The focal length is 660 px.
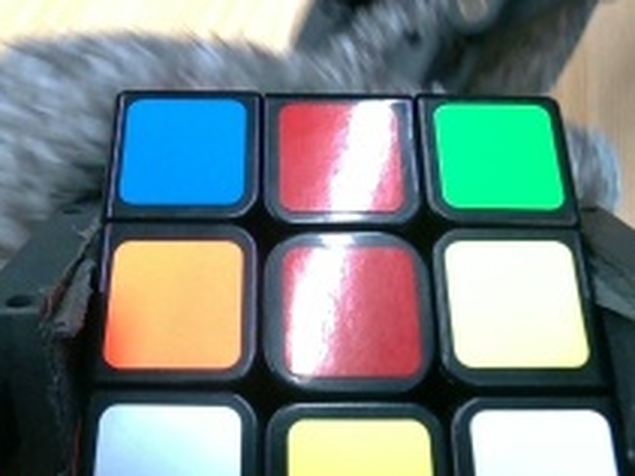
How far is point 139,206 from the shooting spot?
0.085m

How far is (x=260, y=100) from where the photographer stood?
9.3 centimetres

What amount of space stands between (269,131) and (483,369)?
1.66 inches

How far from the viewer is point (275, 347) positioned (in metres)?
0.080

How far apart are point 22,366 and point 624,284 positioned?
72mm

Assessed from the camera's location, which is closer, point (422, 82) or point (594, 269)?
point (594, 269)

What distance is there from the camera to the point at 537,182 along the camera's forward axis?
0.091m

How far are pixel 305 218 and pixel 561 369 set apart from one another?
0.037 m

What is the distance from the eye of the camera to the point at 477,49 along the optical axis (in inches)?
4.90

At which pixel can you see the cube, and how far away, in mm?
(341,335), 81 mm

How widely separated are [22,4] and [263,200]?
1.162ft

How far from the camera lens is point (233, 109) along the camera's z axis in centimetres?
9.2

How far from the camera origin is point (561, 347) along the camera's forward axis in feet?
0.266

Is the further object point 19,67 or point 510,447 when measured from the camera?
point 19,67

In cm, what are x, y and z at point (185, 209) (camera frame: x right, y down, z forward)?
(-1.8, -0.4, 8.5)

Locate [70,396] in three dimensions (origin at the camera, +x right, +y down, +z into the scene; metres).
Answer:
(-0.030, 0.019, 0.076)

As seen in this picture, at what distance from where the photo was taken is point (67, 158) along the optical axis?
0.098m

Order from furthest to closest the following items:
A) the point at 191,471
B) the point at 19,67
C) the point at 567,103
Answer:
the point at 567,103 → the point at 19,67 → the point at 191,471
